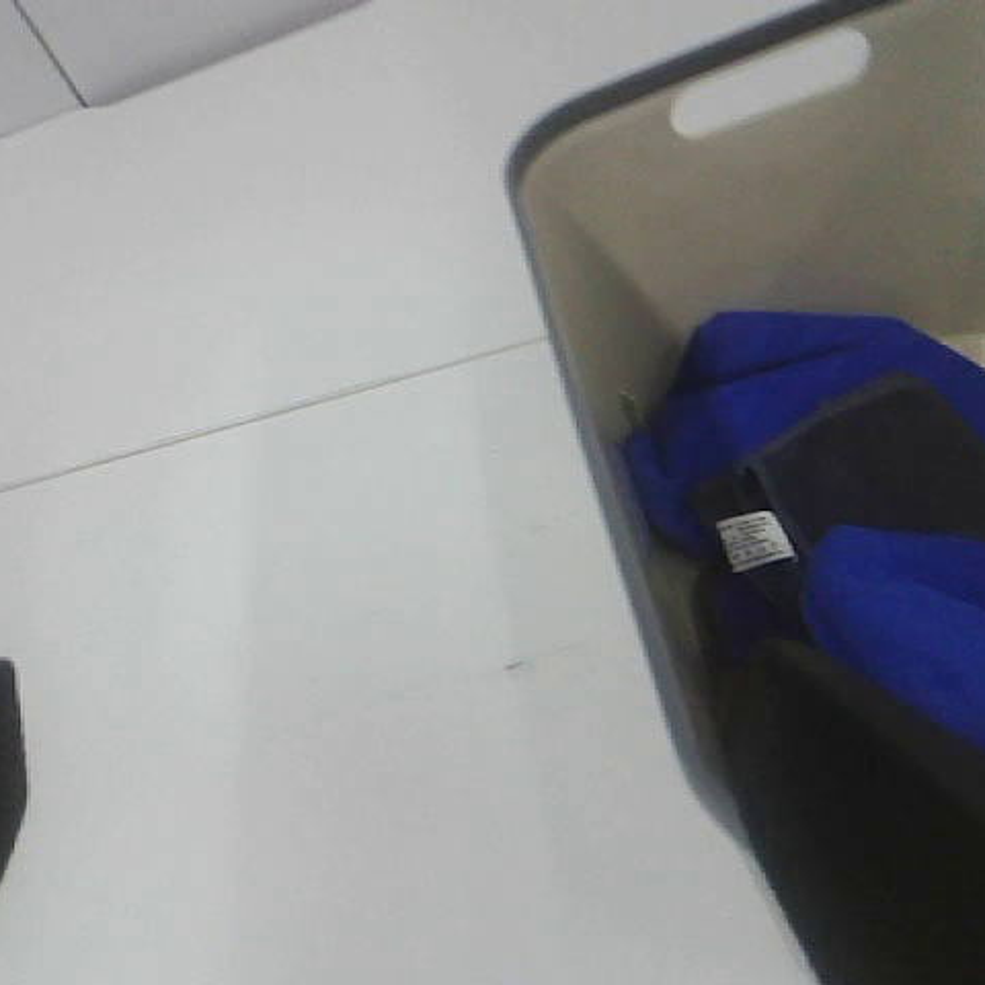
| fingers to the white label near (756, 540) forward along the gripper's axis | 316mm |
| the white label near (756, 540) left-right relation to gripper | right |
